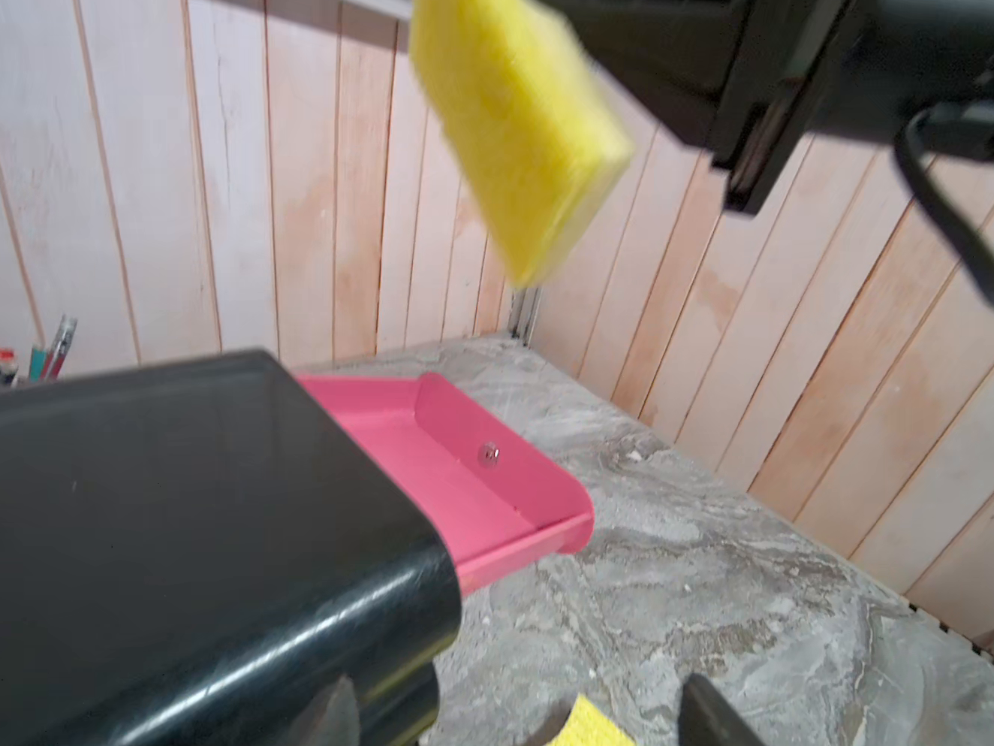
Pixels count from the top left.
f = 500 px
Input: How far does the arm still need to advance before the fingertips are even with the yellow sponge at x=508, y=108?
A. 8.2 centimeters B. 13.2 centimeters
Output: B. 13.2 centimeters
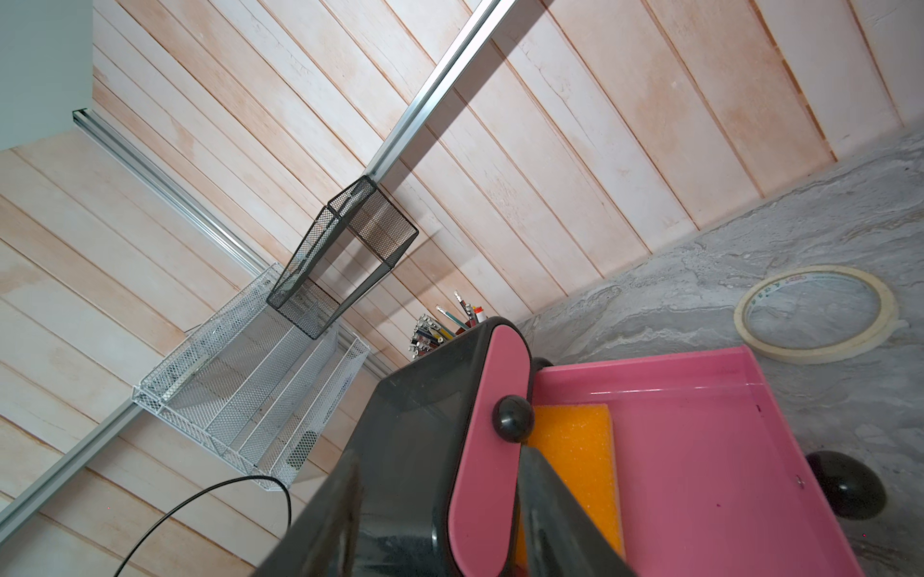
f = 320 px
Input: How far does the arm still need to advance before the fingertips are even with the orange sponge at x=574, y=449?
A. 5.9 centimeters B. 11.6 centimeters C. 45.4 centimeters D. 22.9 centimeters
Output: B. 11.6 centimeters
